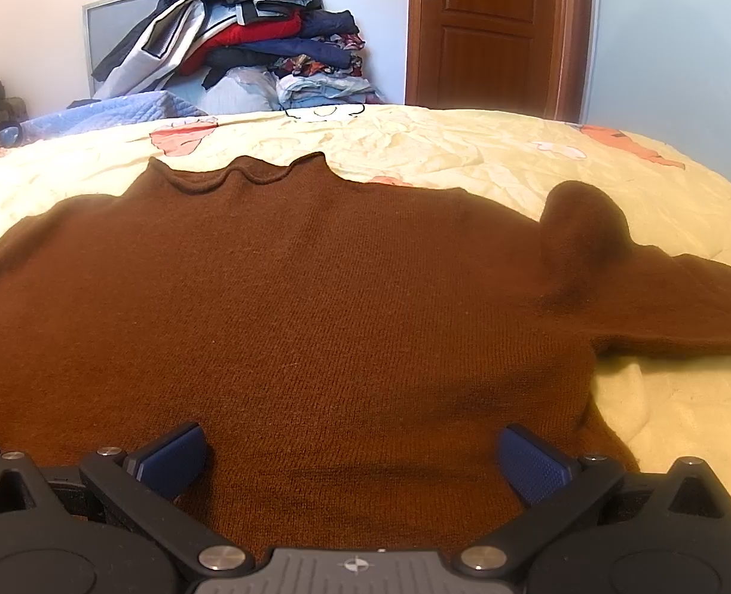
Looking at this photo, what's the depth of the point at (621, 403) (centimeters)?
Approximately 15.7 centimeters.
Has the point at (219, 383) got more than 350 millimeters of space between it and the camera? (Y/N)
N
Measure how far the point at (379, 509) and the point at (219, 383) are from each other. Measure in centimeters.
Roughly 7.9 centimeters.
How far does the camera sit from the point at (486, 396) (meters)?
I'd estimate 0.156 meters.
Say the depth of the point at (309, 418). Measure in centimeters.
Close to 14.9 centimeters.
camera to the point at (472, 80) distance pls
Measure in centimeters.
The point at (472, 80) sits about 221.5 centimeters away.
